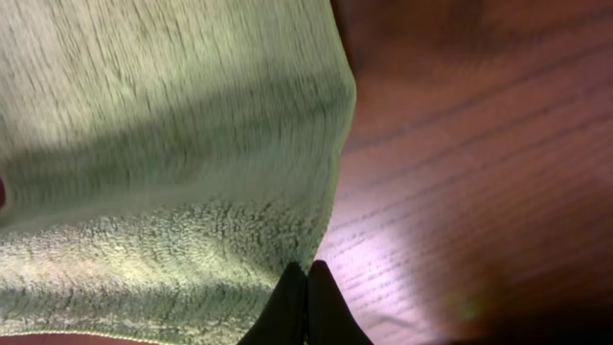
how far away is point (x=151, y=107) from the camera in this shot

~0.203 meters.

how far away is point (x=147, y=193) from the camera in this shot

~0.207 meters.

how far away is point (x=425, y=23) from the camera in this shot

~0.166 meters.

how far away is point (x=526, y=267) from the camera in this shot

~0.185 meters.

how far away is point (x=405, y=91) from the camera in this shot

~0.177 meters.

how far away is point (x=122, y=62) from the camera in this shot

~0.198 meters.

